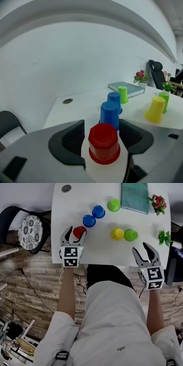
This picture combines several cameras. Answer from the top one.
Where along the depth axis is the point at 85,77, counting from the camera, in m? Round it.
0.46
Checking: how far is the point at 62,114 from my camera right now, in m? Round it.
0.27
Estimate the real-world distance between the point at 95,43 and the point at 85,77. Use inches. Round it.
11
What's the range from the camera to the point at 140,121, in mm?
154
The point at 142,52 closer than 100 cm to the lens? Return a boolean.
True
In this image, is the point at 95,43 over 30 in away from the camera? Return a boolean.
False
